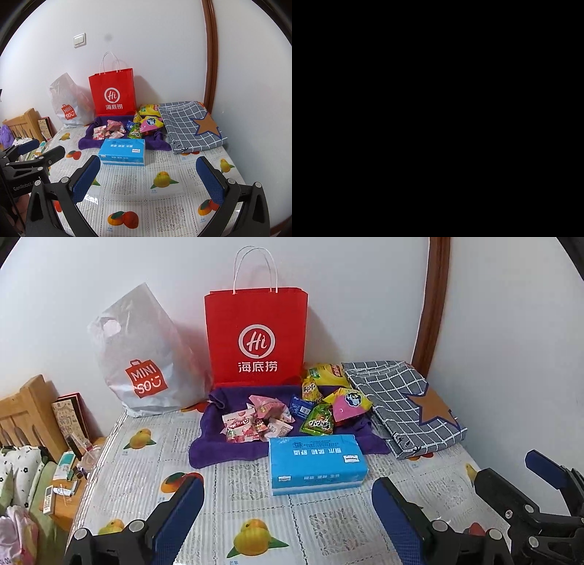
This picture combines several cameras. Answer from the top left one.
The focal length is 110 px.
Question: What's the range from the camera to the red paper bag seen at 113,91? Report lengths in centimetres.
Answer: 52.9 cm

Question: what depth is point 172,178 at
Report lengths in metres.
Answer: 0.321 m

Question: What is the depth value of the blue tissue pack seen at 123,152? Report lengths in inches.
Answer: 13.7 in

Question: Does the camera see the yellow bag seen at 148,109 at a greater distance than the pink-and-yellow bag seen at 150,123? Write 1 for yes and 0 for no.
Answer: 1

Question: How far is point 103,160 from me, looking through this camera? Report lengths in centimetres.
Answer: 35.8 cm

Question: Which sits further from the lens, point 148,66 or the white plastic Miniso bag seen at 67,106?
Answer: point 148,66

